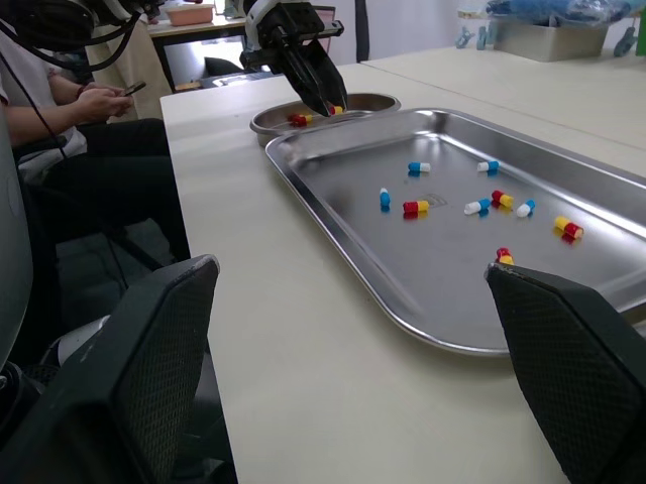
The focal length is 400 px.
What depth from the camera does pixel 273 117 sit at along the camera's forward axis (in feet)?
1.650

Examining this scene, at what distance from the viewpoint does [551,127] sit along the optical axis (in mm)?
421

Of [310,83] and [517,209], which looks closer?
[517,209]

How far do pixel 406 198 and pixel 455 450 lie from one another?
8.04 inches

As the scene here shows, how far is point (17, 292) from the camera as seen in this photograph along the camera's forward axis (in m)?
0.213

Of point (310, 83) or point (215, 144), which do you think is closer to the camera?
point (310, 83)

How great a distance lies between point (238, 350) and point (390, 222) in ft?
0.470

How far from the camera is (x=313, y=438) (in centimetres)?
15.7

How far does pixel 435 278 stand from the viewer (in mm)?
230

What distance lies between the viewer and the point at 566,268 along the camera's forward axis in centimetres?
22.5

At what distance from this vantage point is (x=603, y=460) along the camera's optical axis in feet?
0.206

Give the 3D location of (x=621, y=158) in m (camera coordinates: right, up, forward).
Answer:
(0.259, 0.074, 0.340)

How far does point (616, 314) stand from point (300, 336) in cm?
15.2

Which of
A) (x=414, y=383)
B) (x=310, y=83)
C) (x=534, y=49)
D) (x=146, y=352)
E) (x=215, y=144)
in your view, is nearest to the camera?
(x=146, y=352)

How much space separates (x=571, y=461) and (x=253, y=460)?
11.8cm

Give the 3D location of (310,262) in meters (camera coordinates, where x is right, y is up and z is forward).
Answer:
(-0.009, -0.012, 0.256)

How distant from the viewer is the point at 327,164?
1.250 ft

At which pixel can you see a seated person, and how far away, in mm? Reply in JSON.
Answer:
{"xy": [92, 112], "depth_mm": 1034}
